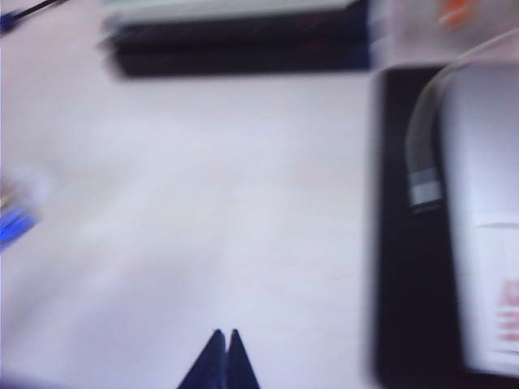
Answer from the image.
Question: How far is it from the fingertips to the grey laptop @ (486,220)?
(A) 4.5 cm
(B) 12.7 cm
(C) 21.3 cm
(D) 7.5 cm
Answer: C

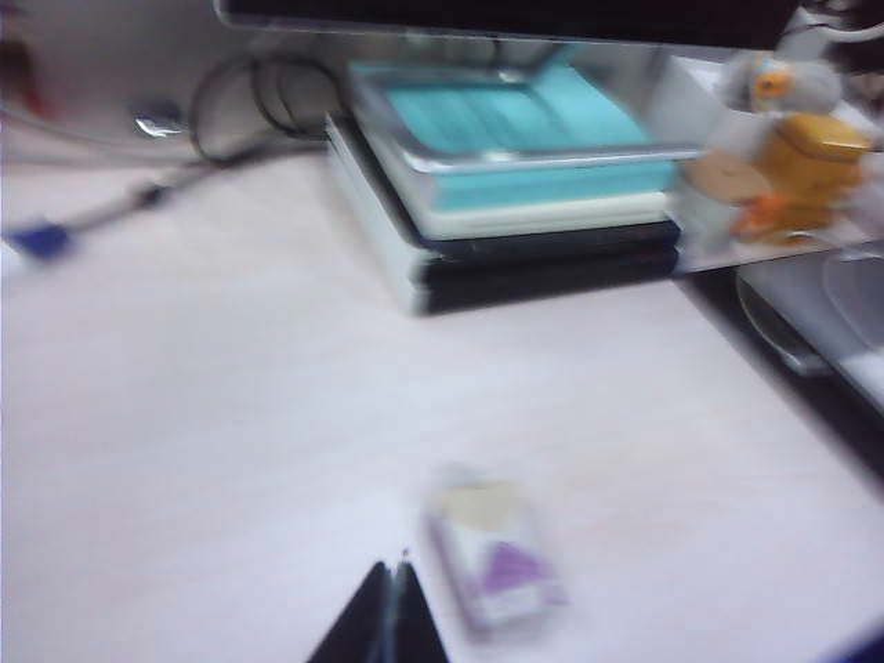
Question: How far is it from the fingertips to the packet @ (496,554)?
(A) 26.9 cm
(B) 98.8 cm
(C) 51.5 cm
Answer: A

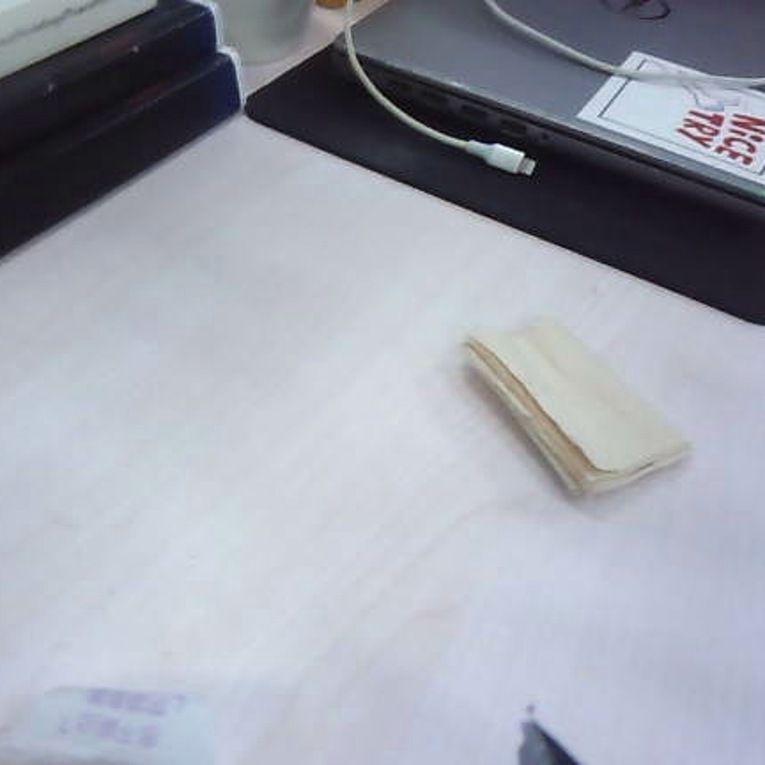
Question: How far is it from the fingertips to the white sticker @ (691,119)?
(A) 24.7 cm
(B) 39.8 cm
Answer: B

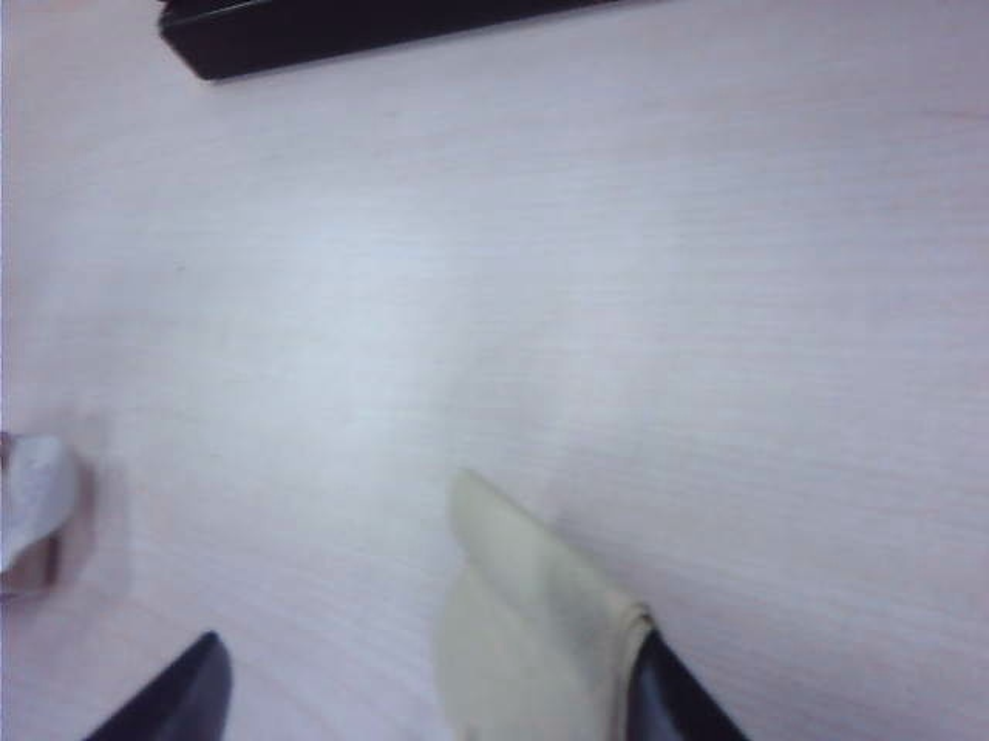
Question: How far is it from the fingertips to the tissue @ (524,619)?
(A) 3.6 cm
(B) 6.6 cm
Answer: B

